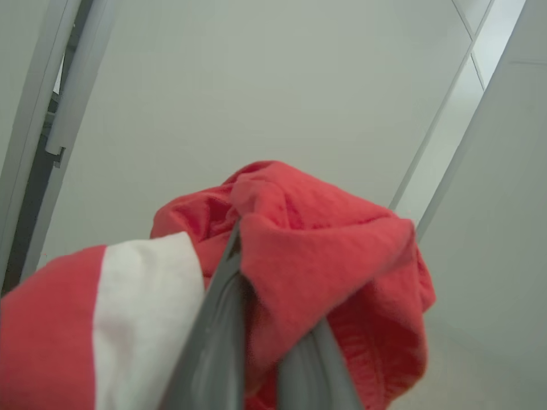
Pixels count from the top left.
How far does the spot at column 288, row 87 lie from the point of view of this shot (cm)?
60.8 cm

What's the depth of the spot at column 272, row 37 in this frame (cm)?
53.6 cm

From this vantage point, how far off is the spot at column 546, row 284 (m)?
0.715 m

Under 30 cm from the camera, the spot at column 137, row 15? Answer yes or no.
No

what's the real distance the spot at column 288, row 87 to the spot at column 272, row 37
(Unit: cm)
10.6 cm

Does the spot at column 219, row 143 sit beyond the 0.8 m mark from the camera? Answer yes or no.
No

